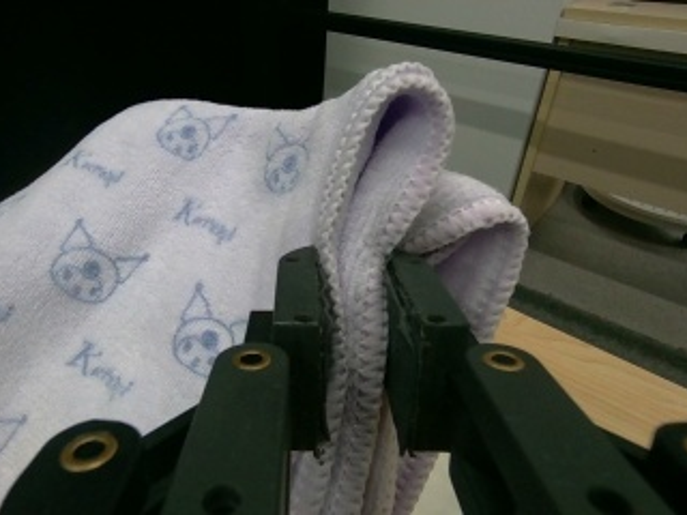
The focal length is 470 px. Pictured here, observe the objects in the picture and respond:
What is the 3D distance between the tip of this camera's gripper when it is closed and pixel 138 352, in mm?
59

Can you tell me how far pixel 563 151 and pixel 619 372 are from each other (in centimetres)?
100.4

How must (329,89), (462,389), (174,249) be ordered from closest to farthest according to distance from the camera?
(462,389) < (174,249) < (329,89)

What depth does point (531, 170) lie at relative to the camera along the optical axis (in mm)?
1345

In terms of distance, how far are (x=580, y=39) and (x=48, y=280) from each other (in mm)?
1288

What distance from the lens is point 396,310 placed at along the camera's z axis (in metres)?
0.087

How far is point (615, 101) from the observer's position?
3.798ft

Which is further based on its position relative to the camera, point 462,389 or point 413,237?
point 413,237

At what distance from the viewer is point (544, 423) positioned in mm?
59

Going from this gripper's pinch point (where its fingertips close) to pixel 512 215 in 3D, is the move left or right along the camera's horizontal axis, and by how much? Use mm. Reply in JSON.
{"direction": "right", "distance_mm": 34}

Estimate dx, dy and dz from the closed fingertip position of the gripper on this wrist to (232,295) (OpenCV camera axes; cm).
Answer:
(-3.1, 0.4, 1.3)

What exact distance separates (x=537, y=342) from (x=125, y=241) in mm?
391

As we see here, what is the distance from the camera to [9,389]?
0.120 metres

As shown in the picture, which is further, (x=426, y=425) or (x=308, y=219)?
(x=308, y=219)

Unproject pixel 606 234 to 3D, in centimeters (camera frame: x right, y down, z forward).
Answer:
(90.9, -7.9, 168.4)

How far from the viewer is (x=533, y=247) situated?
160.4 centimetres

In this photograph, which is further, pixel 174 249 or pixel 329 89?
pixel 329 89

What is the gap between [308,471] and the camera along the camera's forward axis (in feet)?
0.283

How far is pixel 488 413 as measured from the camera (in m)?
0.063

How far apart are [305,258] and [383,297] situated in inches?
0.70

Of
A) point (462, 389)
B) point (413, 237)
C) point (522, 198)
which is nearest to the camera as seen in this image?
point (462, 389)

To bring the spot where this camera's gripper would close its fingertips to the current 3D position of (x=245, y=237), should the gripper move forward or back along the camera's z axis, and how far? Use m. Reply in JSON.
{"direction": "forward", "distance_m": 0.025}

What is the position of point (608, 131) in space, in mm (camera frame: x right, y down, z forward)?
(651, -310, 1195)

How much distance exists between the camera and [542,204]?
65.63 inches

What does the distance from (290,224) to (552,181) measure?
68.34 inches

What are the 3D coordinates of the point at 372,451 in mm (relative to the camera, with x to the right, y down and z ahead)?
(6, 38, 93)

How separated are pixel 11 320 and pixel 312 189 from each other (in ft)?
0.301
